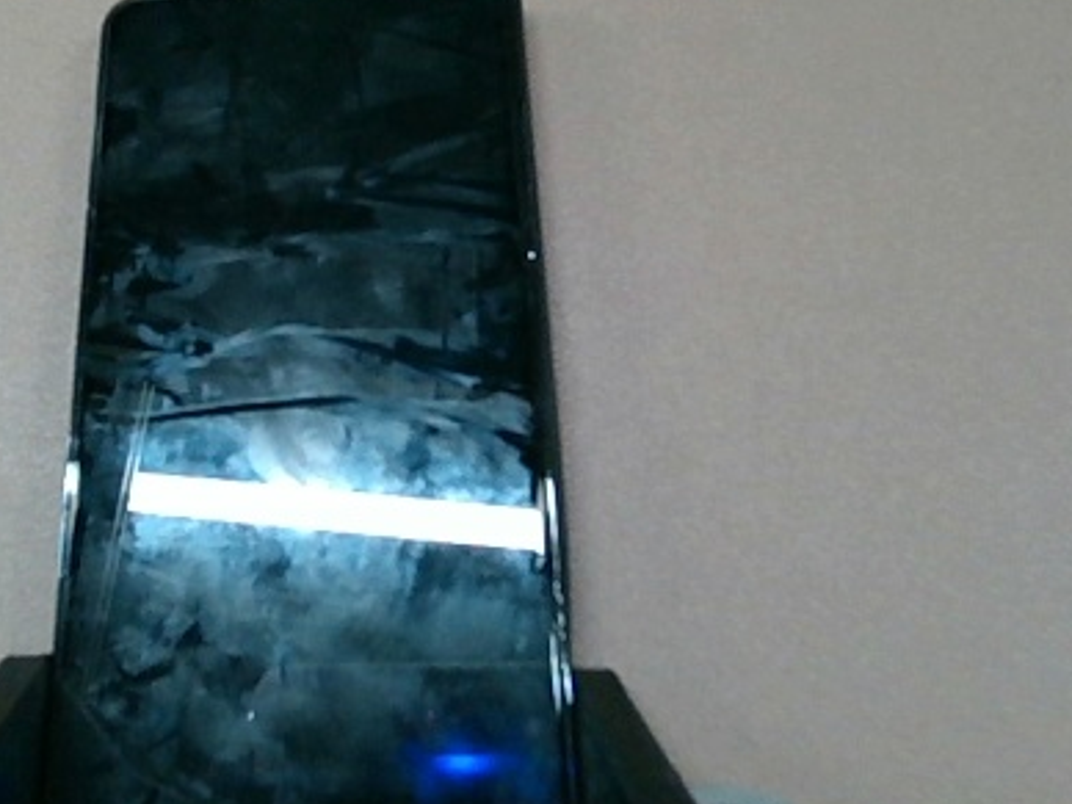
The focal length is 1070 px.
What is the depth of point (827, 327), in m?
0.170
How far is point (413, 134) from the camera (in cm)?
17.1
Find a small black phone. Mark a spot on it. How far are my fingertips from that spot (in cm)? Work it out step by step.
Where the fingertips would meet: pixel (320, 705), depth ≈ 16.4 cm
Small black phone: pixel (313, 733), depth ≈ 14.3 cm
Ahead = object depth - fingertip depth = 14.3 - 16.4 = -2.1 cm
Right of the fingertips ≈ 0.0 cm
Down from the fingertips ≈ -0.4 cm
Distance = sqrt(ahead^2 + right^2 + down^2) = sqrt((-2.1)^2 + 0.0^2 + (-0.4)^2) = 2.1 cm
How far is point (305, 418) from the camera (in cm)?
15.8
